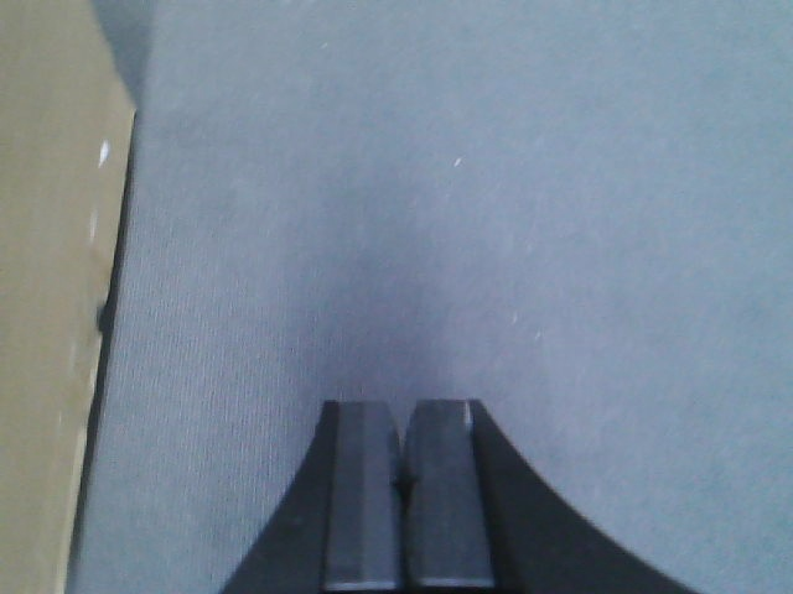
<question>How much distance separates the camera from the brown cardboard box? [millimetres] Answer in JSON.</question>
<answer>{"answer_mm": 272}</answer>
